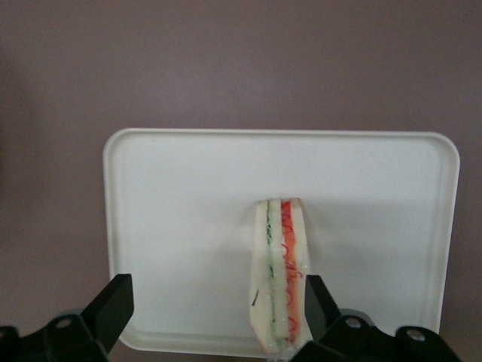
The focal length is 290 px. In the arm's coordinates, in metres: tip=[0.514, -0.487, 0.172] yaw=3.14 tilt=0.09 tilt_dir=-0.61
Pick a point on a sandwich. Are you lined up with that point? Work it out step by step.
Sandwich: at (281, 275)
Where the gripper would land: (241, 214)
Offset right in the picture ≈ 0.039 m
Offset up in the picture ≈ -0.043 m
Picture right, in the arm's axes = (cos(yaw), sin(yaw)) = (cos(3.14), sin(3.14)) = (-1.000, 0.002)
Picture up, in the arm's axes = (-sin(yaw), cos(yaw)) = (-0.002, -1.000)
Move = offset right · picture right + offset up · picture up = 0.039 · (-1.000, 0.002) + (-0.043) · (-0.002, -1.000) = (-0.039, 0.043) m
Target = tip + move = (0.514, -0.487) + (-0.039, 0.043) = (0.475, -0.444) m
Distance to move = √((-0.039)² + 0.043²) = 0.058 m
Lined up (within 0.02 m)? 0.058 ≥ 0.02, so no
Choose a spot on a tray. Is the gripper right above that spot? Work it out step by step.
Tray: at (187, 226)
Where the gripper would land: (241, 214)
Offset right in the picture ≈ -0.063 m
Offset up in the picture ≈ -0.015 m
Picture right, in the arm's axes = (cos(yaw), sin(yaw)) = (cos(3.14), sin(3.14)) = (-1.000, 0.002)
Picture up, in the arm's axes = (-sin(yaw), cos(yaw)) = (-0.002, -1.000)
Move = offset right · picture right + offset up · picture up = -0.063 · (-1.000, 0.002) + (-0.015) · (-0.002, -1.000) = (0.063, 0.015) m
Target = tip + move = (0.514, -0.487) + (0.063, 0.015) = (0.577, -0.472) m
Distance to move = √(0.063² + 0.015²) = 0.065 m
Lined up (within 0.02 m)? 0.065 ≥ 0.02, so no
